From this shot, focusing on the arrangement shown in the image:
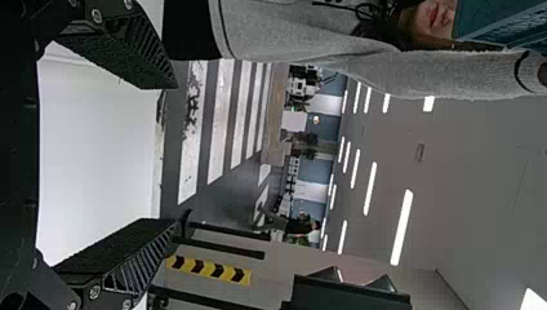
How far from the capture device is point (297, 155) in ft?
50.168

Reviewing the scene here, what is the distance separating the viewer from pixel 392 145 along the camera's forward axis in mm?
5322

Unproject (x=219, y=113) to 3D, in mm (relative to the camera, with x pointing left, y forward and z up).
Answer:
(655, 3420, 497)

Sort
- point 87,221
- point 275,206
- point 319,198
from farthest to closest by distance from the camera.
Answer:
point 319,198 > point 275,206 > point 87,221

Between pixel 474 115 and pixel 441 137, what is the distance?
0.624 meters

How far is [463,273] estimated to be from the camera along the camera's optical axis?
2.532 meters

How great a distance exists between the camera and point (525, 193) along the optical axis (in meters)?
1.996

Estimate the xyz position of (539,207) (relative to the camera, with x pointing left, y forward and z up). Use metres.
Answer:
(-1.780, 1.857, -0.359)

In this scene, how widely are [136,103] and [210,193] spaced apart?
10.024 ft

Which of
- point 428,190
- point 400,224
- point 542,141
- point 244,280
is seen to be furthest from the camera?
point 400,224

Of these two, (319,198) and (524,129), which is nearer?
(524,129)

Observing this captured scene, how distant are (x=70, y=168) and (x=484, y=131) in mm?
3132

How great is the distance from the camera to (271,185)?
9.805 meters

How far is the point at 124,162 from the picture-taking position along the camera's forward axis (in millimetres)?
606

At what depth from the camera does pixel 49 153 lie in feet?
1.402

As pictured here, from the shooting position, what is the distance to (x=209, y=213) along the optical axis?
362.1 cm

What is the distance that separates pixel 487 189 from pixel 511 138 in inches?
18.52

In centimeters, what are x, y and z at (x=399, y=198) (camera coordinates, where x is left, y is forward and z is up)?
(-202.6, 449.8, -71.9)

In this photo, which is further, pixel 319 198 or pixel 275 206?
pixel 319 198

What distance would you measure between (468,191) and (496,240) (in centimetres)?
57.2

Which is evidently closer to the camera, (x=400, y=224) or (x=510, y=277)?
(x=510, y=277)

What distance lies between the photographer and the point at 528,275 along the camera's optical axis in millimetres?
1869

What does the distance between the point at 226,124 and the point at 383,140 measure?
3.744 metres
